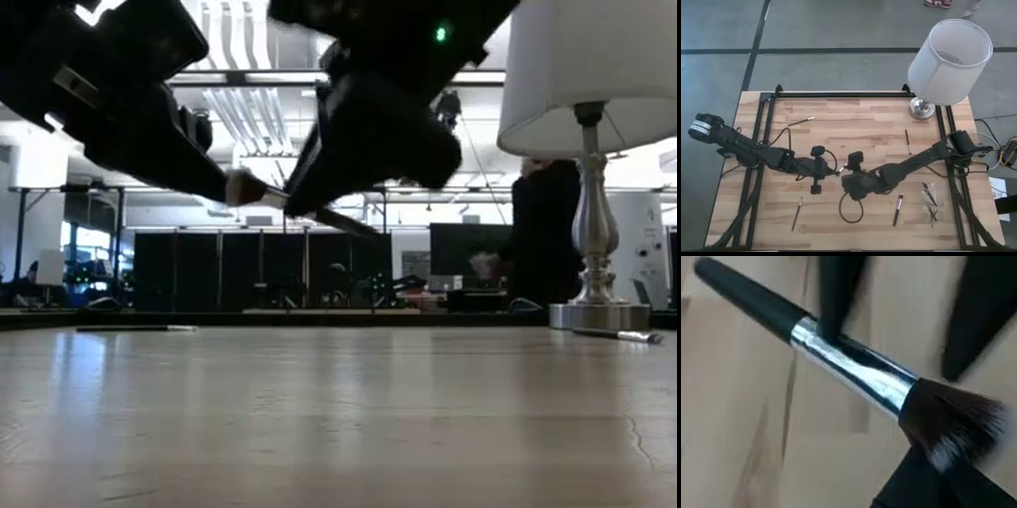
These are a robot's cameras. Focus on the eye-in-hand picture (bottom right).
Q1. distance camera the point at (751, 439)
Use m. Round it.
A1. ~0.24 m

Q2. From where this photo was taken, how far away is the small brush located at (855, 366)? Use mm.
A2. ~118 mm

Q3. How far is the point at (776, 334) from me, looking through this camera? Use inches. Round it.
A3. ~6 in

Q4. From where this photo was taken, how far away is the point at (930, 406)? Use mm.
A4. ~103 mm

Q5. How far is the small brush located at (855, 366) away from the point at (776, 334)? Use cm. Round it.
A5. ~3 cm

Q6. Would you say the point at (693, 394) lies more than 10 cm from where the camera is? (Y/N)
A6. Y

